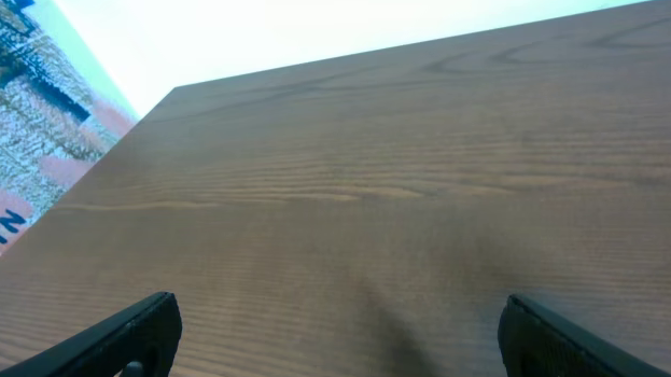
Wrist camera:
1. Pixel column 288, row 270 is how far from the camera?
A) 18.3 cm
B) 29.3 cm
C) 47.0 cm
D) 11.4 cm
B) 29.3 cm
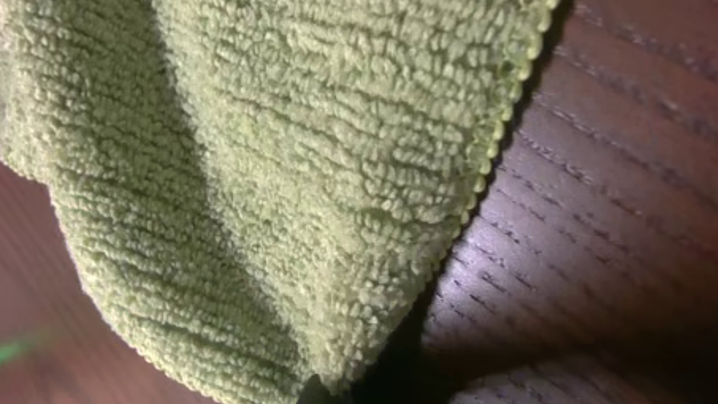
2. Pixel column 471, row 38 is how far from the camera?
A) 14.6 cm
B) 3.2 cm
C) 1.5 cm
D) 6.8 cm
D) 6.8 cm
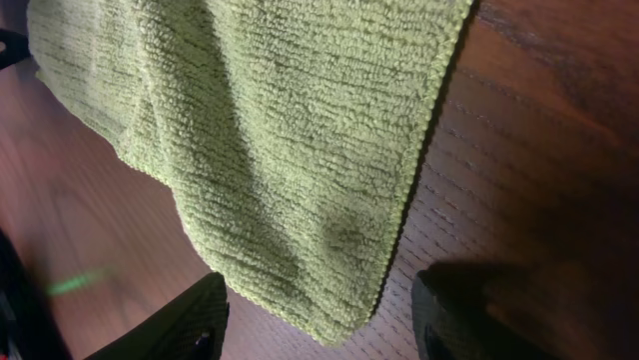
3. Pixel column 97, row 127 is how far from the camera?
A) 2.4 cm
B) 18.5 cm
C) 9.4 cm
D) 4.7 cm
B) 18.5 cm
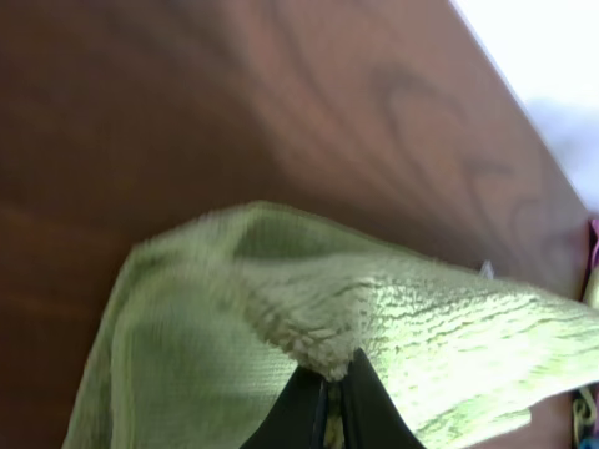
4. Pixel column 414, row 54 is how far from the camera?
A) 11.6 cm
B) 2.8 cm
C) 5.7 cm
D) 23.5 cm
D) 23.5 cm
